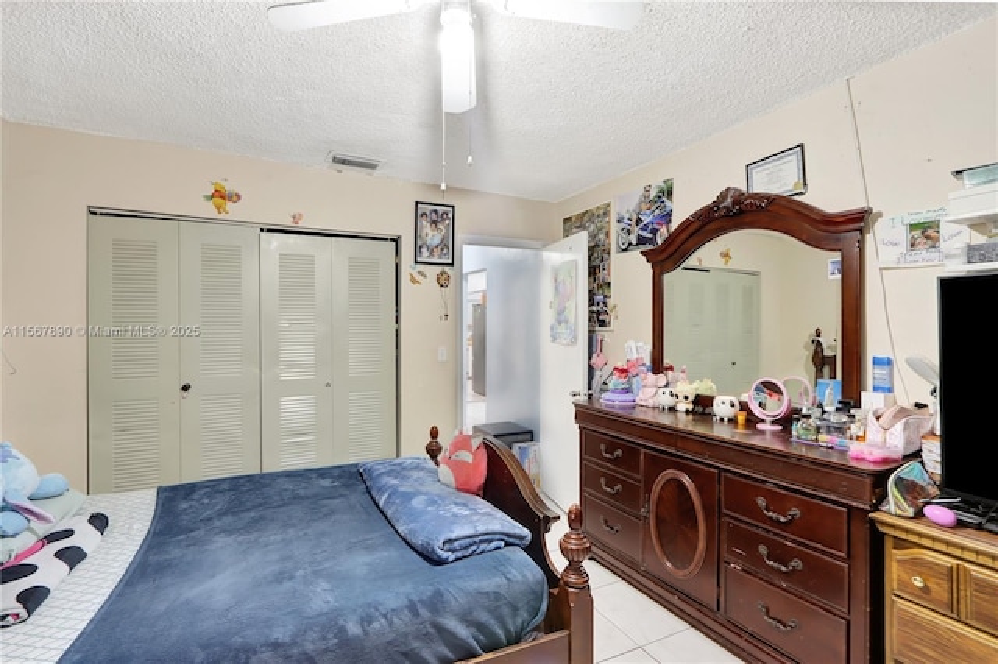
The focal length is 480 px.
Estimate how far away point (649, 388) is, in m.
2.75
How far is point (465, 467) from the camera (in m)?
2.02
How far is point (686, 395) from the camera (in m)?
2.56
